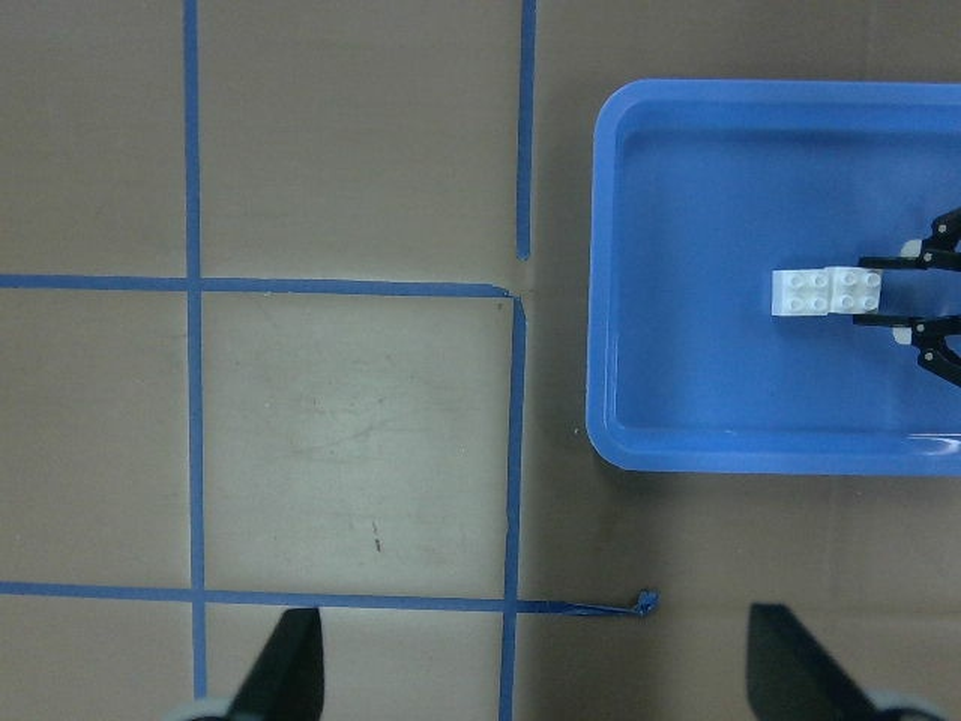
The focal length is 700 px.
Left or right of the claw is the blue tray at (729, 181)? -> right
Along the line the hand is pointing, how far ahead of the fingertips does the blue tray lie? -> 355 millimeters
